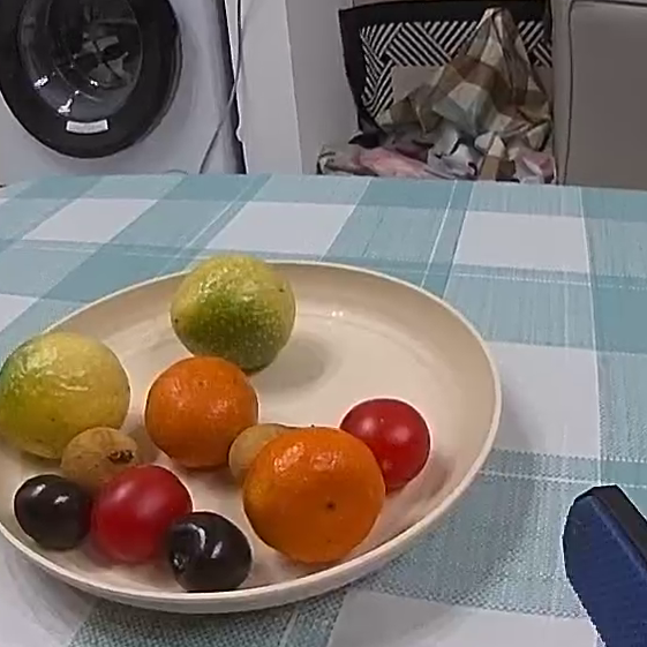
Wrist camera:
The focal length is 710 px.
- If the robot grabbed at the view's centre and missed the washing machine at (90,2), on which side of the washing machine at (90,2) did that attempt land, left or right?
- Right
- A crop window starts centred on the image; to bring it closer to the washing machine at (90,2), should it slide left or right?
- Left
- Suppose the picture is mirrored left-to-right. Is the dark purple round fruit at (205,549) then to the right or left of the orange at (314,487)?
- Right
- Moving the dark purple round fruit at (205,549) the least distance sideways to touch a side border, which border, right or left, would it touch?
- Left
